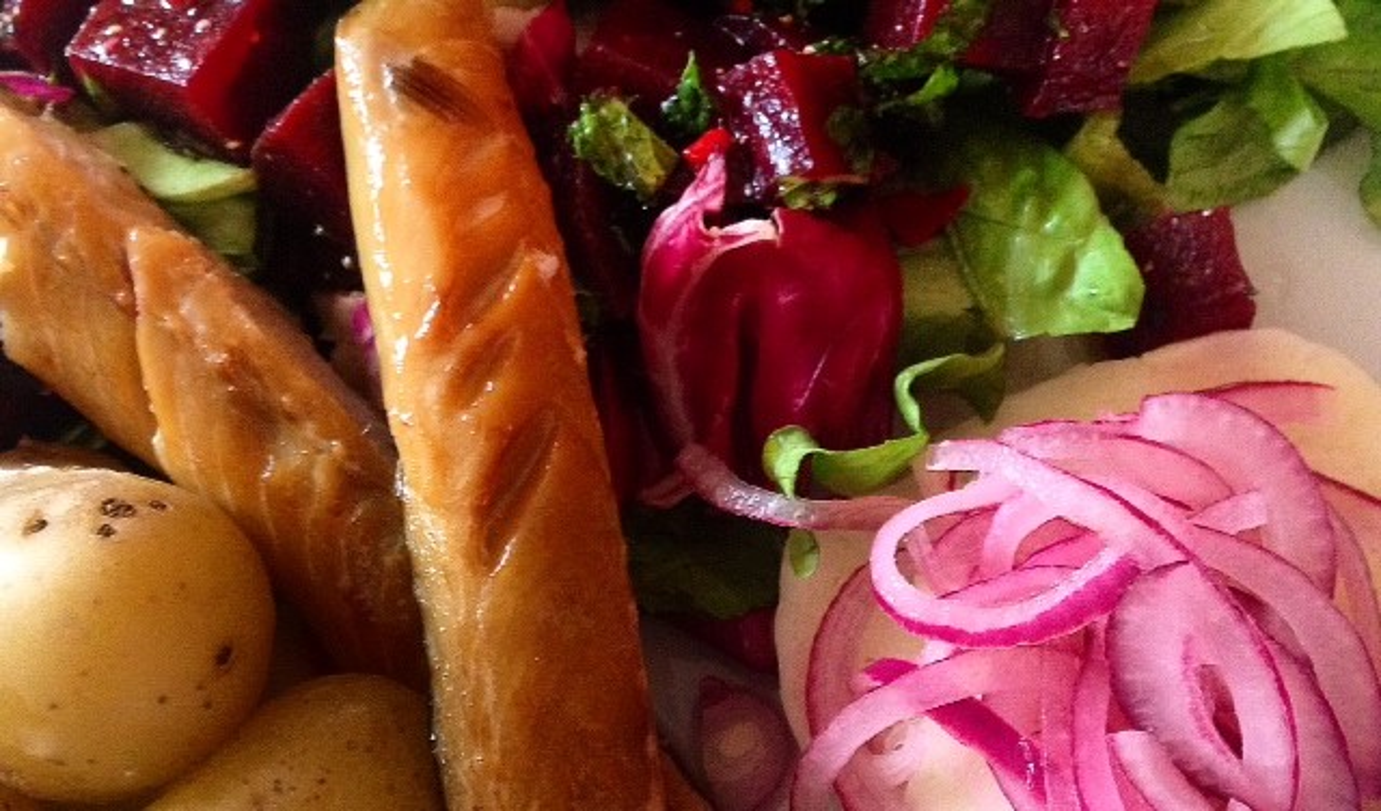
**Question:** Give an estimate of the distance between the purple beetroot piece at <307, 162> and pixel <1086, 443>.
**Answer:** 12.9 cm

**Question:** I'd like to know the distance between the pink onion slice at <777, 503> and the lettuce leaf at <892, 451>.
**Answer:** 1.9 cm

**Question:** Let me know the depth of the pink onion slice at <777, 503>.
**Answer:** 32.6 cm

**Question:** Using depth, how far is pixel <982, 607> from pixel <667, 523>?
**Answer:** 6.5 cm

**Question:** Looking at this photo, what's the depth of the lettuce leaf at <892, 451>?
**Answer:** 32.3 cm

